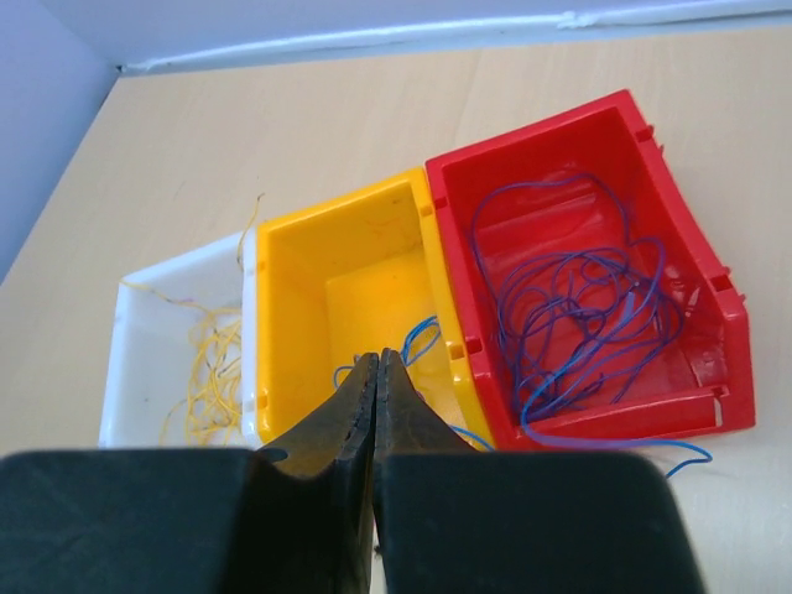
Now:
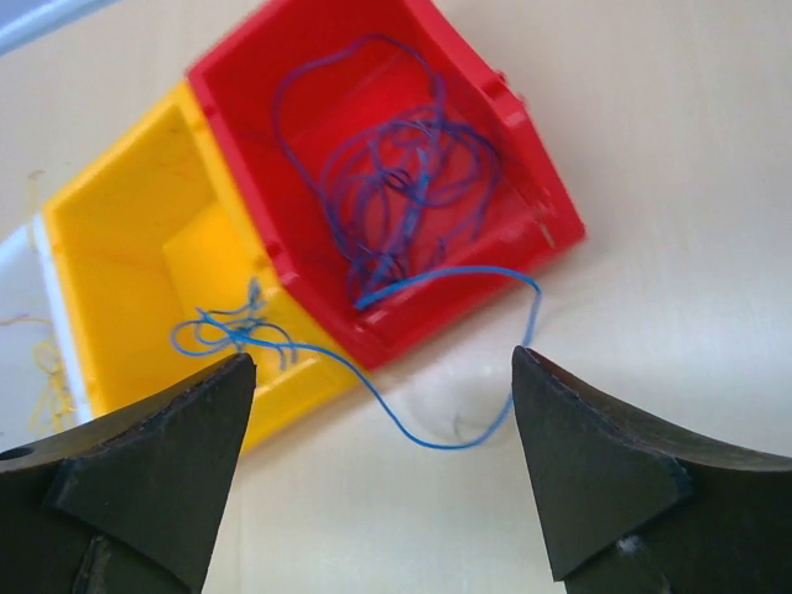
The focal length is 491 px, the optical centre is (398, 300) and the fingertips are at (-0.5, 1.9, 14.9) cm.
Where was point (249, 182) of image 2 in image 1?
[465, 278]
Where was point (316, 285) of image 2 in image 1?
[499, 387]
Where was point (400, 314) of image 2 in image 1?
[557, 433]
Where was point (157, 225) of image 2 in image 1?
[333, 264]
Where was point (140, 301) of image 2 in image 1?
[305, 328]
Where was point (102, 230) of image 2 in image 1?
[294, 258]
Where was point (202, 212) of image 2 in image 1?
[373, 265]
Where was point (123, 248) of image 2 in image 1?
[302, 276]
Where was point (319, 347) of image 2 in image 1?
[478, 436]
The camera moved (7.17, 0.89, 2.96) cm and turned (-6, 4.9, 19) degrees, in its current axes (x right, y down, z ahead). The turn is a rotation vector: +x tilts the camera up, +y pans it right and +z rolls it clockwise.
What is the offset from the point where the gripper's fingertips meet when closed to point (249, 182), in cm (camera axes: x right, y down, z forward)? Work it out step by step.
Same point in image 1: (465, 278)
Lens distortion: small
With the camera's turn undone = (465, 278) rotated by (6, -4.9, -19) degrees = (405, 213)
Shift in x = 405 - 249 = 156 px
Pixels from centre = 405 - 398 = 7 px
Depth = (focal length · move right - pixels from centre · move ahead) / shift = (491 · 7.17 - 7 · 2.96) / 156 = (3520.47 - 20.72) / 156 = 3499.75 / 156 = 22.4 cm
Right of the camera = (x - centre x) · depth / focal length = (249 - 398) · 22.4 / 491 = -6.8 cm
Down from the camera = (y - centre y) · depth / focal length = (182 - 300) · 22.4 / 491 = -5.4 cm
From the fingertips = (right, down, depth) - fingertips = (-6.8, -5.4, 22.4) - (-0.5, 1.9, 14.9) = (-6.3, -7.3, 7.5) cm
Between the fingers? no
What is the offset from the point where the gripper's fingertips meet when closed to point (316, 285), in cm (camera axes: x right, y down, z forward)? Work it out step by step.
Same point in image 1: (499, 387)
Lens distortion: small
With the camera's turn undone = (499, 387) rotated by (6, -4.9, -19) degrees = (470, 305)
Shift in x = 470 - 316 = 154 px
Pixels from centre = 470 - 398 = 72 px
Depth = (focal length · move right - pixels from centre · move ahead) / shift = (491 · 7.17 - 72 · 2.96) / 154 = (3520.47 - 213.12) / 154 = 3307.35 / 154 = 21.5 cm
Right of the camera = (x - centre x) · depth / focal length = (316 - 398) · 21.5 / 491 = -3.6 cm
Down from the camera = (y - centre y) · depth / focal length = (285 - 300) · 21.5 / 491 = -0.7 cm
From the fingertips = (right, down, depth) - fingertips = (-3.6, -0.7, 21.5) - (-0.5, 1.9, 14.9) = (-3.1, -2.6, 6.6) cm
Between the fingers? no
